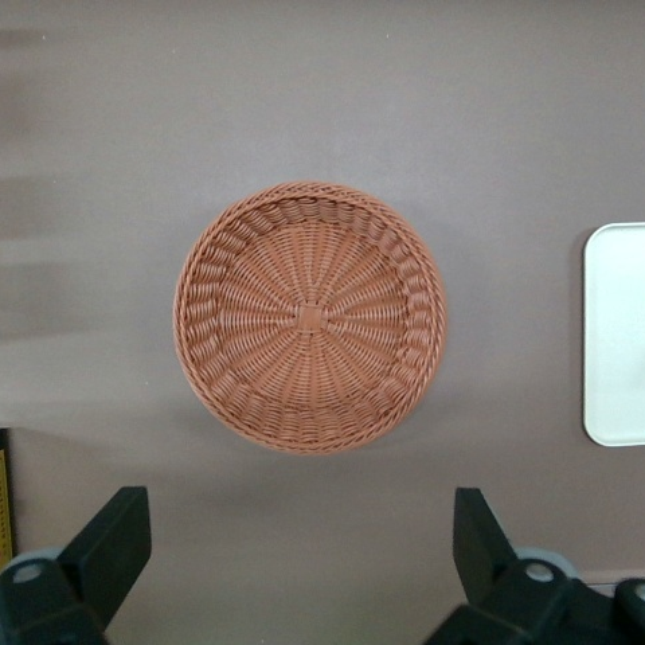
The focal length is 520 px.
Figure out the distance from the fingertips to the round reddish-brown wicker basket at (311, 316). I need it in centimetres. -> 44.4 cm
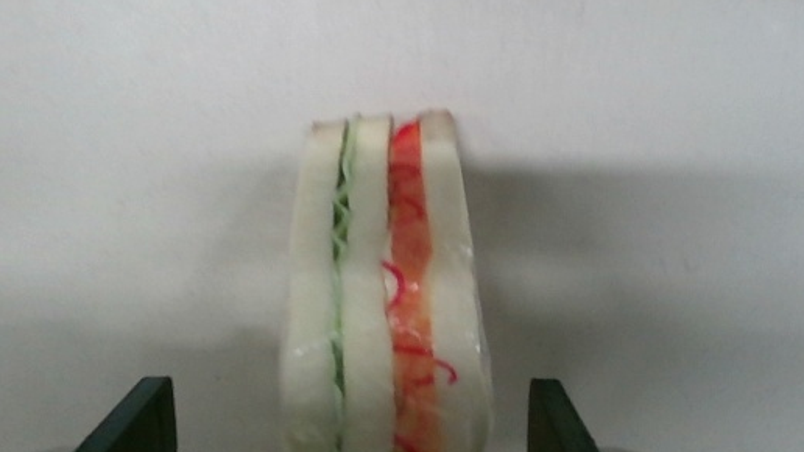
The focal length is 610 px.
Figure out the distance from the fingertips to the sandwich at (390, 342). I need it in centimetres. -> 2.4 cm
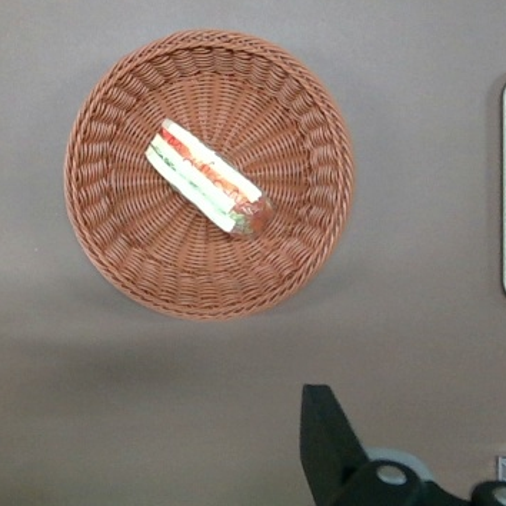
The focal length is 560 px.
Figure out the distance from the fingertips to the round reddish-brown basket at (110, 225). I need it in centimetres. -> 44.8 cm
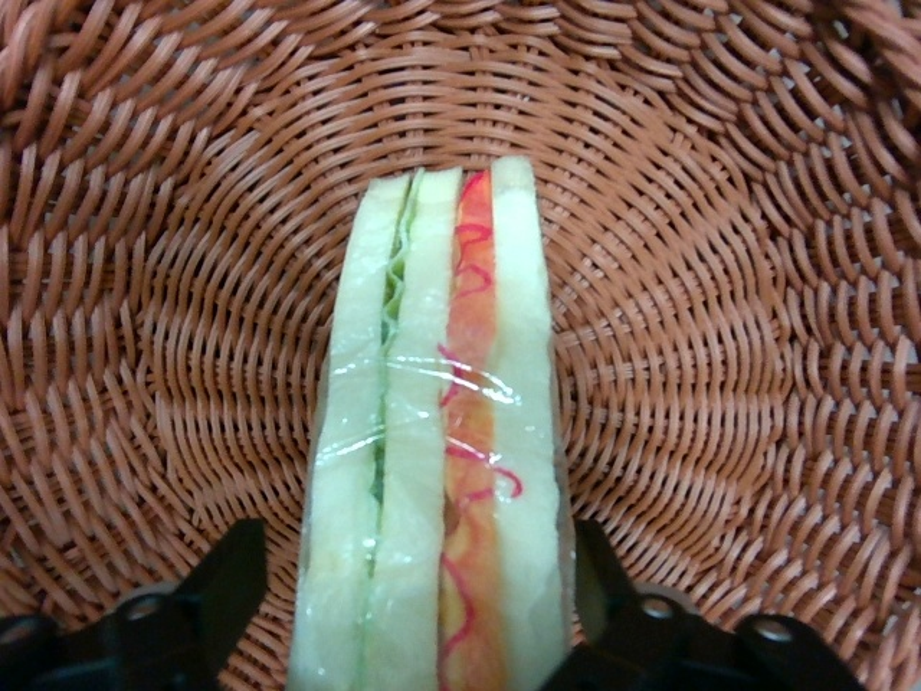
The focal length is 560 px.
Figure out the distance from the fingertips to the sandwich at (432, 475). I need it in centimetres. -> 6.5 cm
